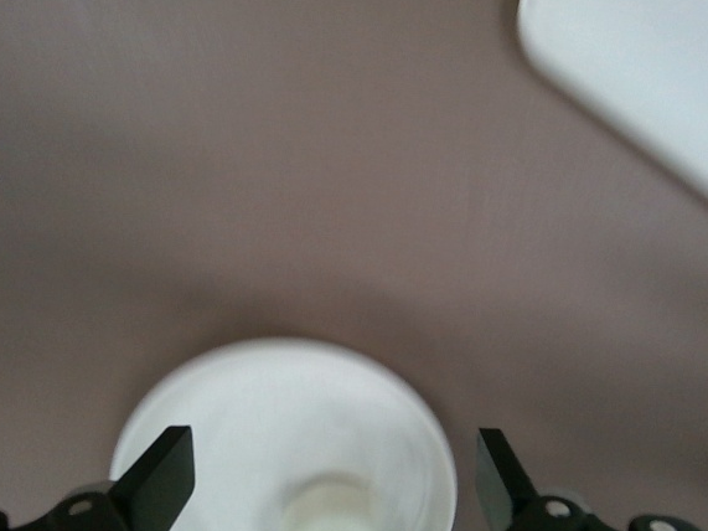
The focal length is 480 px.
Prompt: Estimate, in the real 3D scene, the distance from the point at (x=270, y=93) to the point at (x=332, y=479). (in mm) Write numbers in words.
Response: two hundred twenty-two millimetres

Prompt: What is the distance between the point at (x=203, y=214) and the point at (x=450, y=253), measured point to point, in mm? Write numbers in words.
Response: one hundred thirty-eight millimetres

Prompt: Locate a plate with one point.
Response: (x=248, y=405)

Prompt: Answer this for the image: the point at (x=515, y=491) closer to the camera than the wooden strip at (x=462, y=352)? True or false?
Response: no wooden strip visible

